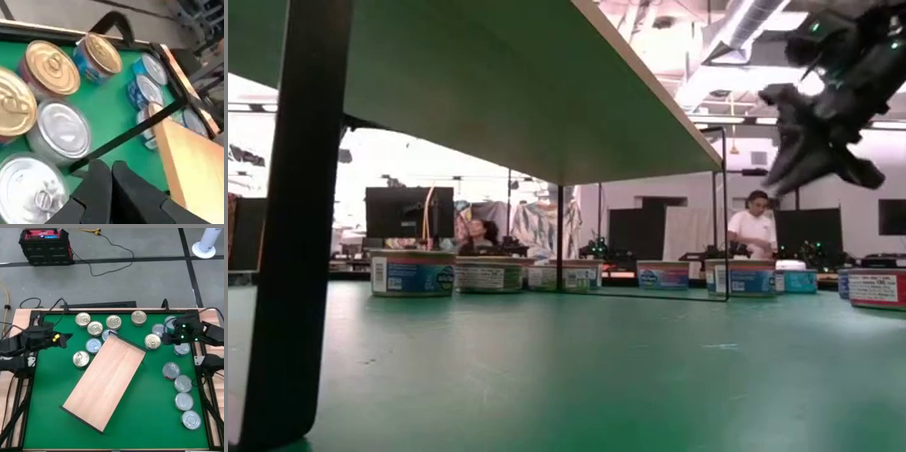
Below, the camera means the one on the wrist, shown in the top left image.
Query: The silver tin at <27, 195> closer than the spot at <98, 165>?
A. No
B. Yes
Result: A
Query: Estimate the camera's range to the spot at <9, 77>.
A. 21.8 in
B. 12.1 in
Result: B
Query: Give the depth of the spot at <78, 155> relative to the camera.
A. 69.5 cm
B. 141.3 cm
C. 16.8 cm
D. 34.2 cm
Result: D
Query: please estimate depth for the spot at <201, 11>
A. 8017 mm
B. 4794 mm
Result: B
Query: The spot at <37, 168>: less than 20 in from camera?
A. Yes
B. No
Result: A
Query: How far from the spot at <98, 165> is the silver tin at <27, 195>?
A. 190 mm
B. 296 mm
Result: A
